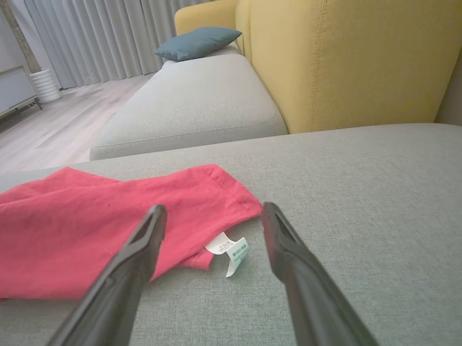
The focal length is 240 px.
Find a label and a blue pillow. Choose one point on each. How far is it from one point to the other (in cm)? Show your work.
Label: pixel (222, 245), depth: about 22.3 cm
Blue pillow: pixel (196, 43), depth: about 150.1 cm
Difference across the image: about 100.7 cm
Depth difference = 150.1 - 22.3 = 127.8 cm
Distance = sqrt(difference across the image^2 + depth difference^2) = sqrt(100.7^2 + 127.8^2) = 162.7 cm
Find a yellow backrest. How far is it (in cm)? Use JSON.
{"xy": [352, 59], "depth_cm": 44.4}
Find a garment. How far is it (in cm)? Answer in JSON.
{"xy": [25, 246], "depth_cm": 22.4}
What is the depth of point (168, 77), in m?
1.083
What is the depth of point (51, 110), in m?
2.626
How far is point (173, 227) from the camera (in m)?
0.241
